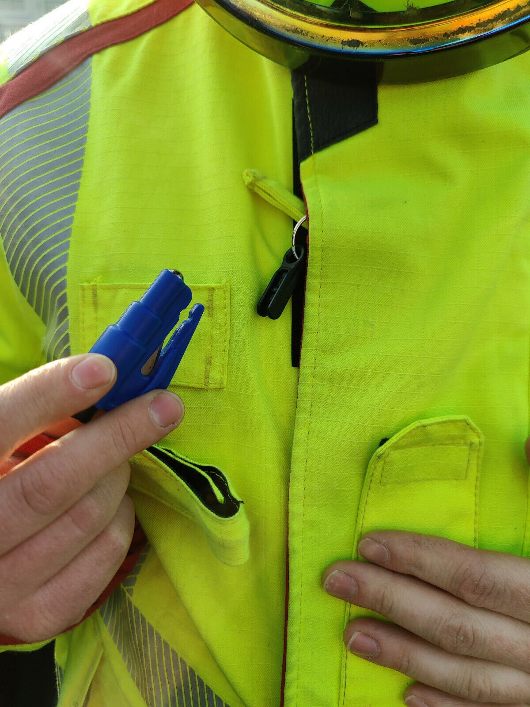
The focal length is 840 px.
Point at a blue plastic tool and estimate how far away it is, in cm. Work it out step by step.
Location: (148, 339)
Opposite edges: (109, 408), (182, 280)
Size in pixels = √((182 - 109)² + (408 - 280)²) = 147 px
Real size ≈ 5.5 cm
Depth = focal length · real size / size in pixels = 840 · 5.5 / 147 = 31.4 cm
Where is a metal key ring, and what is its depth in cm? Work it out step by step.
Location: (295, 233)
Opposite edges: (293, 254), (304, 214)
Size in pixels = √((304 - 293)² + (254 - 214)²) = 41 px
Real size ≈ 1.8 cm
Depth = focal length · real size / size in pixels = 840 · 1.8 / 41 = 36.9 cm
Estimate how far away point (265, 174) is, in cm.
38.9
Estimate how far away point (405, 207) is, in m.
0.373
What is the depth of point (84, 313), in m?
0.382
